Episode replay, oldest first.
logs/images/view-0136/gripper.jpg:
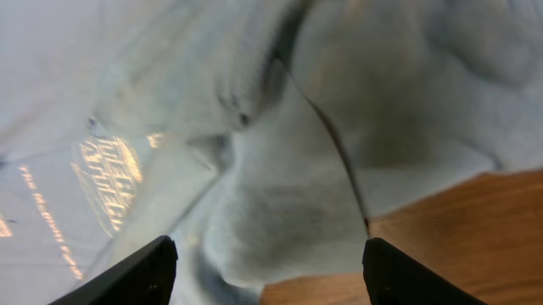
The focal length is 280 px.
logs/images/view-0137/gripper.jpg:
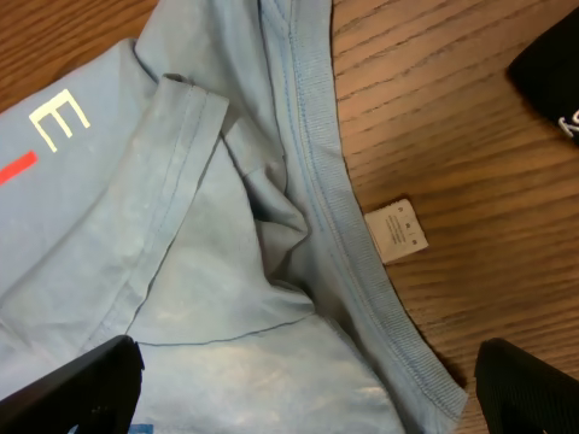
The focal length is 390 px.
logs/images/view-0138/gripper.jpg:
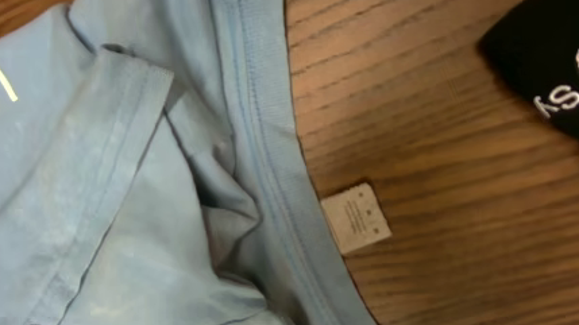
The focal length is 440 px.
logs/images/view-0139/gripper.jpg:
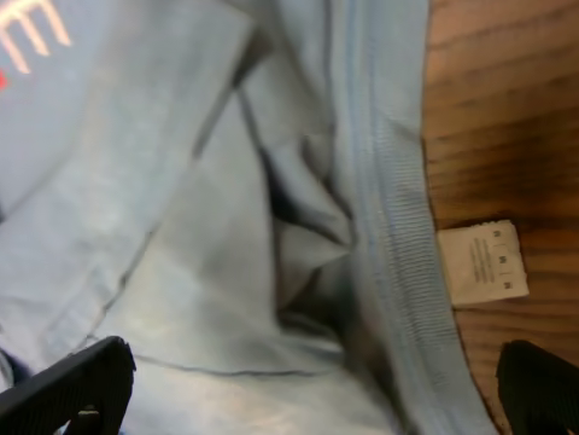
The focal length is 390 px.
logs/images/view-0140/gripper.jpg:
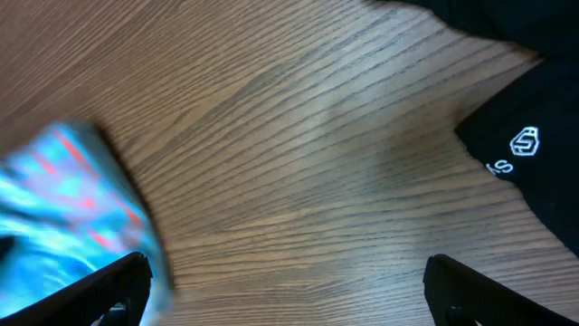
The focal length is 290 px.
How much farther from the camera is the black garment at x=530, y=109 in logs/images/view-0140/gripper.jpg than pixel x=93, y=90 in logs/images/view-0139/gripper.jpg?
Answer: 0.058 metres
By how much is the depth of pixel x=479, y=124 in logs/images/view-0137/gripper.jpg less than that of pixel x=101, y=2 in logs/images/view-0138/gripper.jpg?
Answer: 0.029 metres
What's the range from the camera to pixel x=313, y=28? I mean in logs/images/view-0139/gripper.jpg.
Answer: 0.126 metres
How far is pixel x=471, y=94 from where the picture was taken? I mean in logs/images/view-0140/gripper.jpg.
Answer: 0.195 metres
